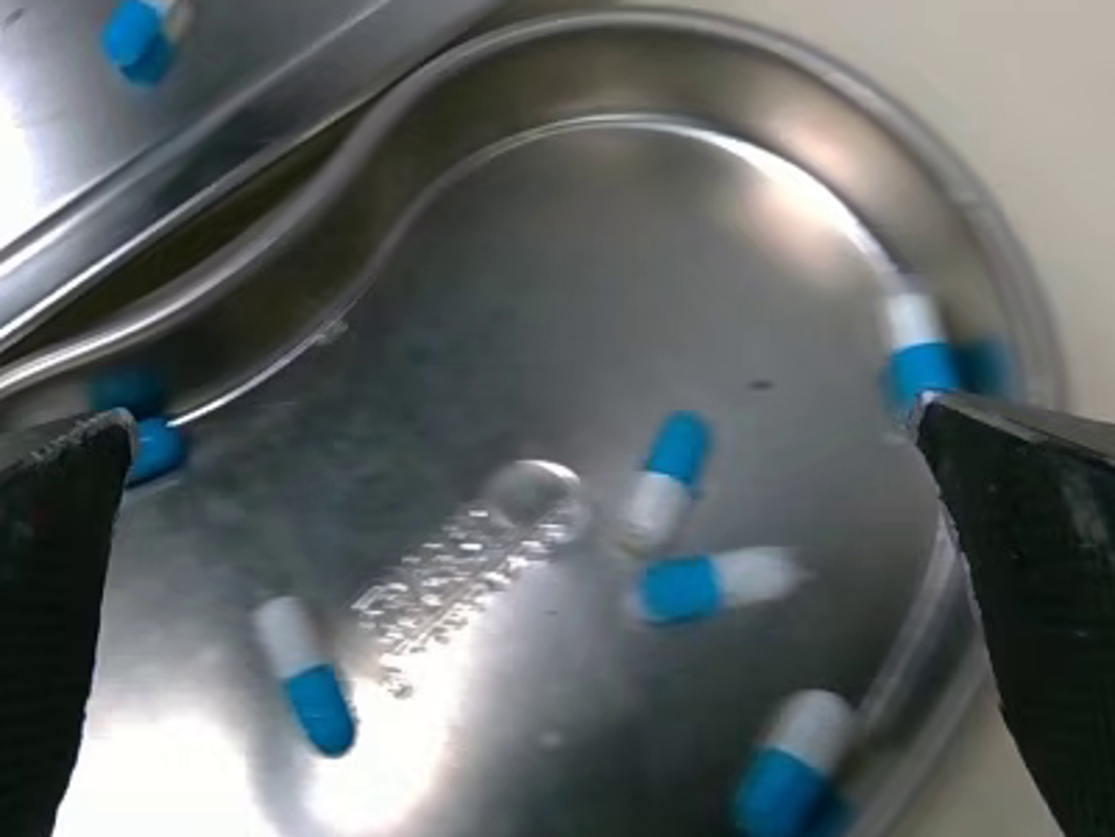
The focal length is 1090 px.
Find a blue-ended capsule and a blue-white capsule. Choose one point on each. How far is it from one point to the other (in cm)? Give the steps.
Blue-ended capsule: pixel (662, 498), depth ≈ 15.5 cm
Blue-white capsule: pixel (296, 657), depth ≈ 14.8 cm
Offset in the image plane ≈ 5.5 cm
Depth offset = 15.5 - 14.8 = 0.7 cm
Total distance = √(offset in the image plane² + depth offset²) = √(5.5² + 0.7²) = 5.5 cm
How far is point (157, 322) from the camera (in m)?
0.151
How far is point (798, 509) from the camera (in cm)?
15.2
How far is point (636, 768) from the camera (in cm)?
14.0
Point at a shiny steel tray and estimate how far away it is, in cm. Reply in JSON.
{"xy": [611, 219], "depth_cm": 16.9}
